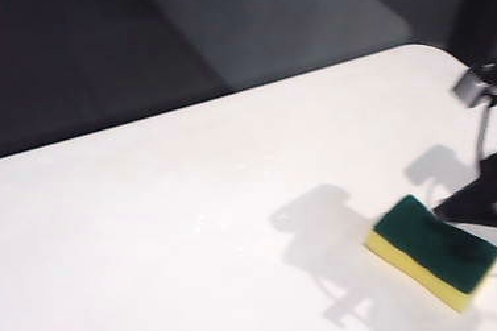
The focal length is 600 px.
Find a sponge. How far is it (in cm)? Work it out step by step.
Position in the image: (450, 261)
Edges: (384, 217), (480, 281)
Size in the image = √((480 − 384)² + (281 − 217)²) = 115 px
Actual size ≈ 10.2 cm
Distance = focal length × actual size / size in the image = 600 × 10.2 / 115 = 53.2 cm
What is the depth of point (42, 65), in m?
0.55
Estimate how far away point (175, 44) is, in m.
0.62
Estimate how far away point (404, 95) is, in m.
0.75
